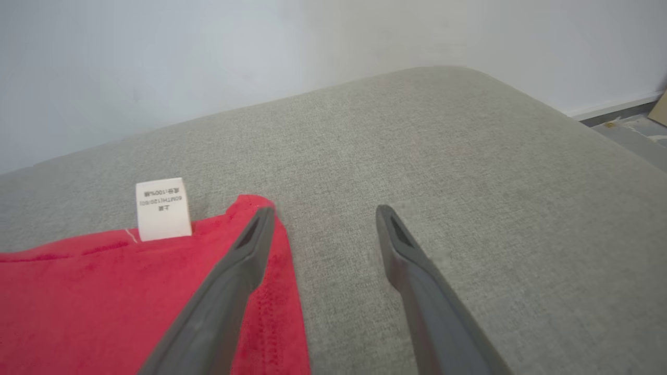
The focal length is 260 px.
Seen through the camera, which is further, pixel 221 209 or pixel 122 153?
pixel 122 153

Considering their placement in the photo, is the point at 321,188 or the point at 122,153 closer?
the point at 321,188

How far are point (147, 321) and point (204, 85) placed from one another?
382 mm

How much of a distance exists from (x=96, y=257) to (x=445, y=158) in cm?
23.1

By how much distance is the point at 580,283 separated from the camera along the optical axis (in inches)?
4.28

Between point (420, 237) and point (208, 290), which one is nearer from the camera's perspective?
point (208, 290)

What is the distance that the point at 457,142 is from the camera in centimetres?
18.6

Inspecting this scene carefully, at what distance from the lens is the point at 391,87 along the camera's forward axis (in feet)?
0.898

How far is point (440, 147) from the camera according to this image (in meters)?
0.183

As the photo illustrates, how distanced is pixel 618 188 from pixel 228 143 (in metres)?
0.275

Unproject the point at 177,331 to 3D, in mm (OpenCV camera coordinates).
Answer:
(-38, 31, 61)

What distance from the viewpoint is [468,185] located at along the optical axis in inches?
6.09

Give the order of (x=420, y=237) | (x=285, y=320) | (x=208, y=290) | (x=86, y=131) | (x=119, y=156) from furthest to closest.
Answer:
(x=86, y=131)
(x=119, y=156)
(x=420, y=237)
(x=285, y=320)
(x=208, y=290)

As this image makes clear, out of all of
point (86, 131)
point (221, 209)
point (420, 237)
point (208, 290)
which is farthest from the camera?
point (86, 131)

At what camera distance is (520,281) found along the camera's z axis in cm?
11.2

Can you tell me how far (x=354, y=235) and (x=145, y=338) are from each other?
11.3 centimetres

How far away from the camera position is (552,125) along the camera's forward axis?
0.636ft

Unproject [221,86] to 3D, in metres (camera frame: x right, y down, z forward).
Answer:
(-0.179, -0.190, 0.402)

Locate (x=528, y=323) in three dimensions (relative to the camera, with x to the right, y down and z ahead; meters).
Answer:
(0.079, 0.048, 0.100)

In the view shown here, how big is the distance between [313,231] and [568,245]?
128mm

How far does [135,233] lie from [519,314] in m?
0.205

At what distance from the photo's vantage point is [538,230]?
0.423 feet

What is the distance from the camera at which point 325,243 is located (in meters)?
0.135
